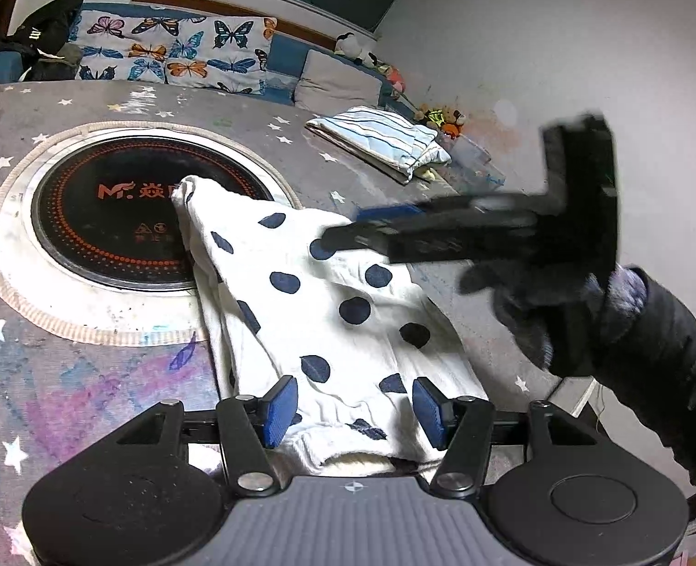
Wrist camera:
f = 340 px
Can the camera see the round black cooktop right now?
yep
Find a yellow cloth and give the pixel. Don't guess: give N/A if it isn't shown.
N/A
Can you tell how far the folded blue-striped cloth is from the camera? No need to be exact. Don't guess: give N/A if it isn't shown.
567 mm
